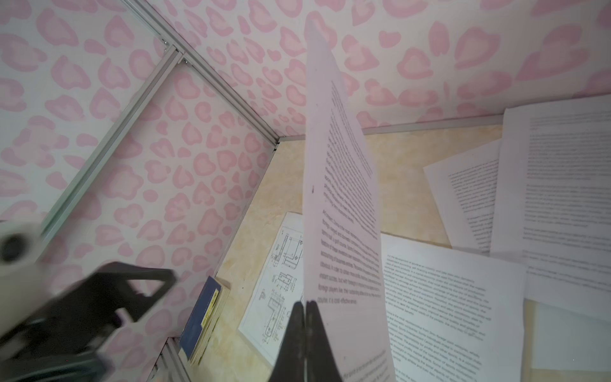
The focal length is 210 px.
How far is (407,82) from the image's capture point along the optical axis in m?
0.43

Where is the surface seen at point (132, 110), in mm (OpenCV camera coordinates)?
(-430, -190, 536)

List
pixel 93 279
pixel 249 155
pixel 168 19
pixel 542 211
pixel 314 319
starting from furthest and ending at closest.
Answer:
pixel 249 155 > pixel 168 19 > pixel 542 211 > pixel 93 279 > pixel 314 319

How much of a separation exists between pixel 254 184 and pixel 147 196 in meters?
0.34

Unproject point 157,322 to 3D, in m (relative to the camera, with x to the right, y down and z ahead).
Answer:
(-0.451, 0.375, 0.654)

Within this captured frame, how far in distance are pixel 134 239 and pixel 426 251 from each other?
2.358 ft

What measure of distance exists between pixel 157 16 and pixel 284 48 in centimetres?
35.8

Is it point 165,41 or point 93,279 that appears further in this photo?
point 165,41

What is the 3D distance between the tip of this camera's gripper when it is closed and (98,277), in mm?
243

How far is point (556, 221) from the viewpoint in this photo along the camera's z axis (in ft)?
0.93

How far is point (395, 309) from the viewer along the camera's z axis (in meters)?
0.35

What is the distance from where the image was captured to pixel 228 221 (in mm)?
784

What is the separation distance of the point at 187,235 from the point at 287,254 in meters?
0.37

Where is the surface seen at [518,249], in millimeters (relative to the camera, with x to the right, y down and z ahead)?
(295, 75, 292)

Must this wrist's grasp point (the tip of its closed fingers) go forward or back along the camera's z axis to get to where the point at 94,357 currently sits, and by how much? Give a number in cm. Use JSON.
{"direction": "forward", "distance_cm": 9.4}

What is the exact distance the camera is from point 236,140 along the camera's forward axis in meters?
0.77

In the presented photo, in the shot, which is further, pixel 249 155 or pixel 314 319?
pixel 249 155

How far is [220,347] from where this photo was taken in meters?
0.54

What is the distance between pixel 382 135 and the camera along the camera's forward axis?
52.3 centimetres

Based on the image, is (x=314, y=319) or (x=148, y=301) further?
(x=148, y=301)

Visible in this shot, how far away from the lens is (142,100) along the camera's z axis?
0.55 meters

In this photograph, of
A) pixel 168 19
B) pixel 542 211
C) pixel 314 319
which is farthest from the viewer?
pixel 168 19

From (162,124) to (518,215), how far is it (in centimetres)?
80.4

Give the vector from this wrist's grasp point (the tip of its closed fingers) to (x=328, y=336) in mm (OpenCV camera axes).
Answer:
(13, 17, 11)

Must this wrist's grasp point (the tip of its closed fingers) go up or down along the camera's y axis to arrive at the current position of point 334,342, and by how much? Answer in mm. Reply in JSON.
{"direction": "down", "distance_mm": 22}

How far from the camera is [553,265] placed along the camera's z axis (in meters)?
0.27

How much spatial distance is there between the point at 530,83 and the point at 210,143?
0.76 m
